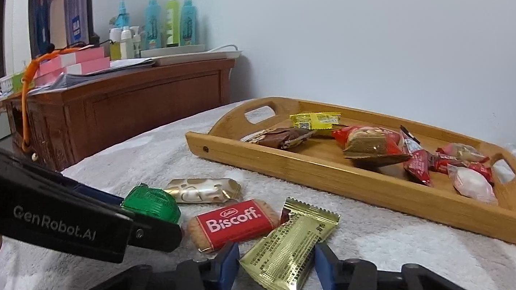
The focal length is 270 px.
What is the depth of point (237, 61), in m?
0.752
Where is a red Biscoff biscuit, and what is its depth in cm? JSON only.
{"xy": [232, 226], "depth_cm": 17.9}
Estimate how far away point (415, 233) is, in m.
0.185
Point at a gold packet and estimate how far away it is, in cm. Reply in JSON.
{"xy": [290, 248], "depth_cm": 14.3}
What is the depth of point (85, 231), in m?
0.083
